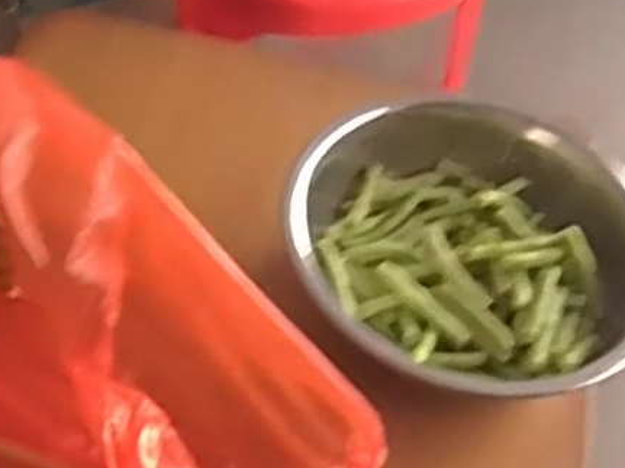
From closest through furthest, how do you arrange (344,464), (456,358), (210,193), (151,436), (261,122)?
(151,436), (344,464), (456,358), (210,193), (261,122)

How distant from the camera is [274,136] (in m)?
0.816

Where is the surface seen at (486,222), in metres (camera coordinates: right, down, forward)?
(0.118, -0.007, 0.683)

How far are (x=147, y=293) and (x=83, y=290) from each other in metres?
0.043

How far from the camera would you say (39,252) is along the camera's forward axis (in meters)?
0.470

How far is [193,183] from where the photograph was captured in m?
0.735

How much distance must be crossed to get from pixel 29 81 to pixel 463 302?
0.315 m

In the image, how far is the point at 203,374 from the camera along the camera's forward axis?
21.00 inches

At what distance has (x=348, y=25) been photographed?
1.310m

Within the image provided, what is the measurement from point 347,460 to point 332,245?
0.613 ft

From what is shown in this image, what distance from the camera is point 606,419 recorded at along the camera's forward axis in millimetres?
1221

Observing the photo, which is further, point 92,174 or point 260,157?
point 260,157

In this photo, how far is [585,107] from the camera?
160.6cm

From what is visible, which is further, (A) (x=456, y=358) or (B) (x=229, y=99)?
(B) (x=229, y=99)

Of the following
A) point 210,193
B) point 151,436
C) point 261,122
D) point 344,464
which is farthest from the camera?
point 261,122

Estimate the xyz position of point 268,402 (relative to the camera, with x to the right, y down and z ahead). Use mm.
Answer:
(-24, 93, 530)

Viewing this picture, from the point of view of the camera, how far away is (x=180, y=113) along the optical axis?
78.9 cm

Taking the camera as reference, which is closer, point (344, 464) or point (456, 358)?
point (344, 464)

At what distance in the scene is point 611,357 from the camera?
23.22 inches

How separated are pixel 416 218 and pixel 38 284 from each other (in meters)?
0.307

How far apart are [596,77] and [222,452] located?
4.278 ft

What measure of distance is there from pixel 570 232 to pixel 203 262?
0.873ft

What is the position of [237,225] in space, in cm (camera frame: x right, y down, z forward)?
(-5.7, -0.6, 72.5)
